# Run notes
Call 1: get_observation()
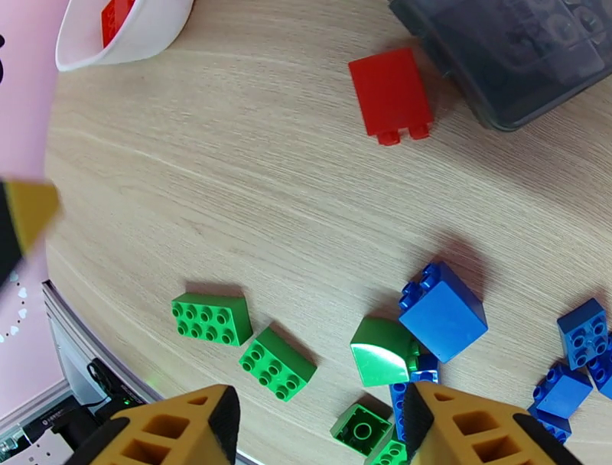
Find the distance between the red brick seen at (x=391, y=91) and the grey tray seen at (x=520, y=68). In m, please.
approx. 0.062 m
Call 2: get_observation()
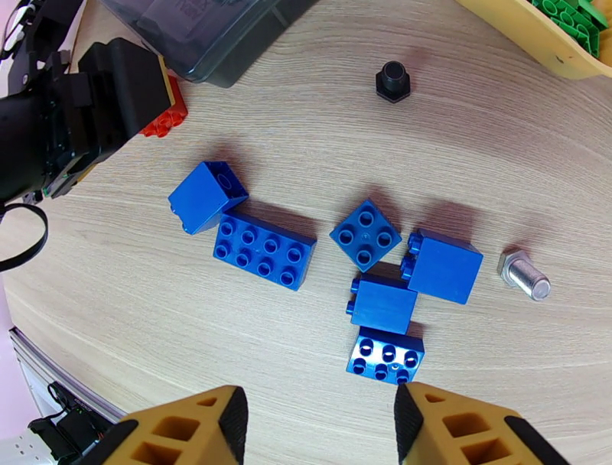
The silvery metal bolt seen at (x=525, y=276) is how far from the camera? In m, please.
approx. 0.160 m
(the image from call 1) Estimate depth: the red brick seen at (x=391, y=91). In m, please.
approx. 0.132 m
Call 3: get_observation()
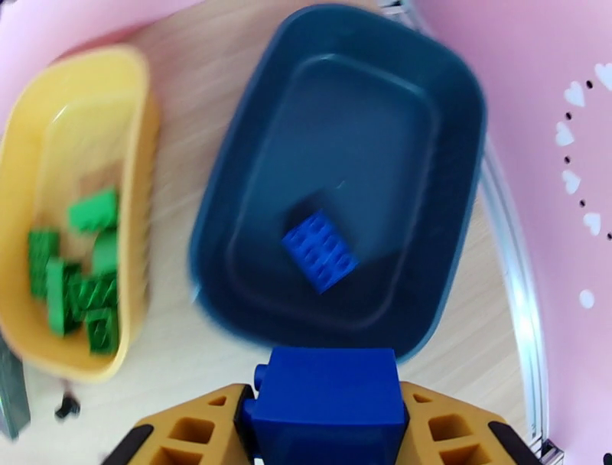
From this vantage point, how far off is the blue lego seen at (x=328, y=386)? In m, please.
approx. 0.078 m
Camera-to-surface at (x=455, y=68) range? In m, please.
approx. 0.208 m
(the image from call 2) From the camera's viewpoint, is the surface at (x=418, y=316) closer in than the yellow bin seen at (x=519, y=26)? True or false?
false
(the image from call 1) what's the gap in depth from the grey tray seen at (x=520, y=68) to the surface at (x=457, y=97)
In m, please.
approx. 0.062 m
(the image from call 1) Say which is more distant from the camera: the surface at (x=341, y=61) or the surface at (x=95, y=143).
the surface at (x=95, y=143)
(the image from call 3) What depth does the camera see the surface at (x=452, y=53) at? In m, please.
approx. 0.200 m
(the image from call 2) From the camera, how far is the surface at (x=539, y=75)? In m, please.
approx. 0.157 m
